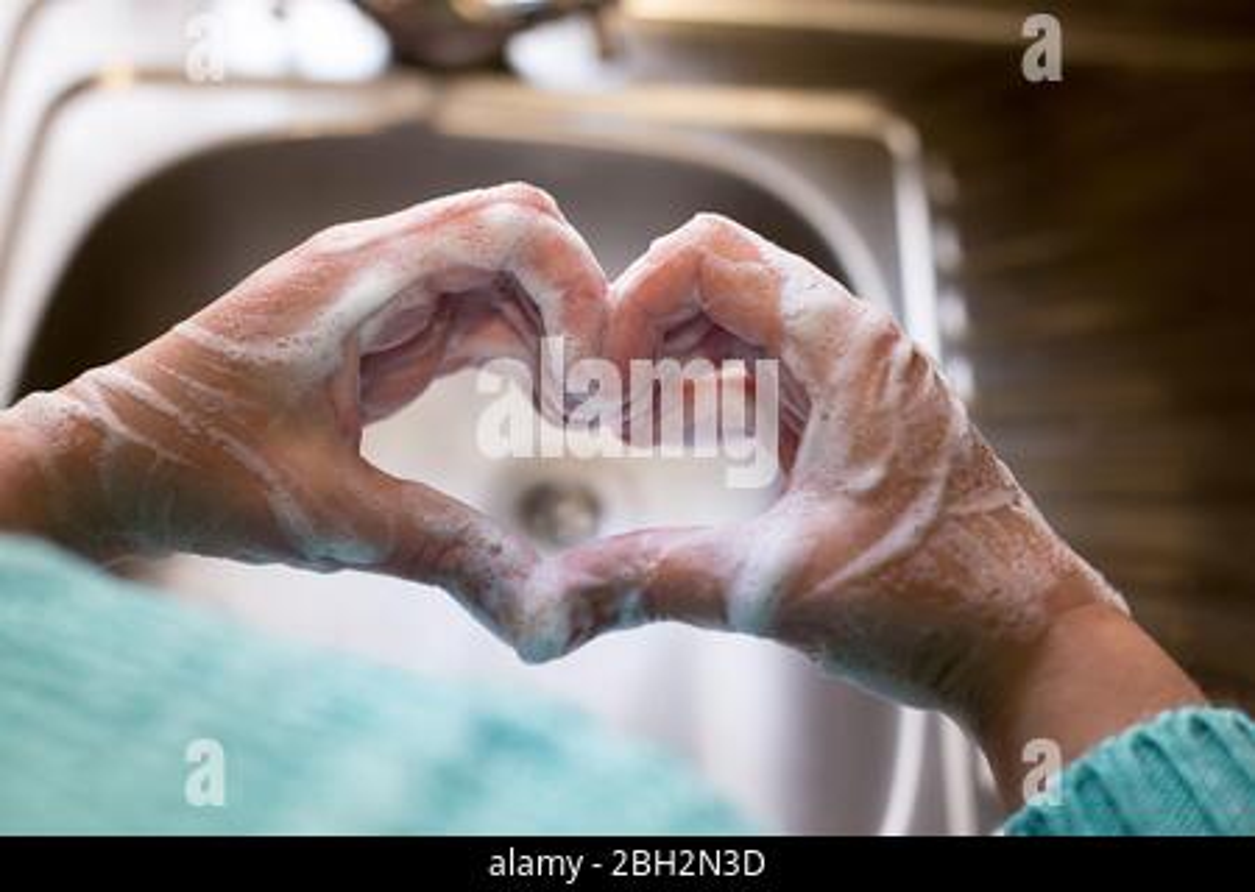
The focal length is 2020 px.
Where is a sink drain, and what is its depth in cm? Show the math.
Location: (559, 514)
Endpoints: (514, 508), (601, 517)
Apparent size = √((601 - 514)² + (517 - 508)²) = 87 px
Real size ≈ 4.5 cm
Depth = focal length × real size / apparent size = 2020 × 4.5 / 87 = 104.5 cm
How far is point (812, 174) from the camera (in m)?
1.048
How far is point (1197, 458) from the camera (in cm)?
98.8
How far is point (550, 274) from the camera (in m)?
0.678
